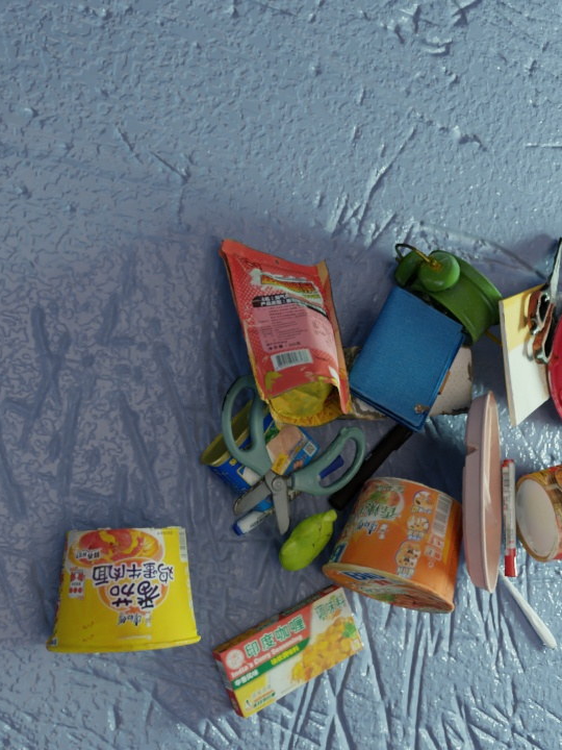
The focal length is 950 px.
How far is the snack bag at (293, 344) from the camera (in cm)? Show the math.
Opposite edges: (268, 253), (316, 426)
True size parallel to the image plane ≈ 18.6 cm
Size in pixels = √((316 − 268)² + (426 − 253)²) = 180 px
Depth = focal length × true size ÷ size in pixels = 950 × 18.6 ÷ 180 = 98.2 cm
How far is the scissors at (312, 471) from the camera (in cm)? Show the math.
Opposite edges: (222, 406), (360, 467)
True size parallel to the image plane ≈ 15.7 cm
Size in pixels = √((360 − 222)² + (467 − 406)²) = 151 px
Depth = focal length × true size ÷ size in pixels = 950 × 15.7 ÷ 151 = 98.8 cm
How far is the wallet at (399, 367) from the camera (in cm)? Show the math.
Opposite edges: (432, 306), (379, 411)
True size parallel to the image plane ≈ 13.0 cm
Size in pixels = √((432 − 379)² + (411 − 306)²) = 118 px
Depth = focal length × true size ÷ size in pixels = 950 × 13.0 ÷ 118 = 104.7 cm
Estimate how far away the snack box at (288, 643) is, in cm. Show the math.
Opposite edges: (226, 687), (354, 616)
True size parallel to the image plane ≈ 15.9 cm
Size in pixels = √((354 − 226)² + (687 − 616)²) = 146 px
Depth = focal length × true size ÷ size in pixels = 950 × 15.9 ÷ 146 = 103.5 cm
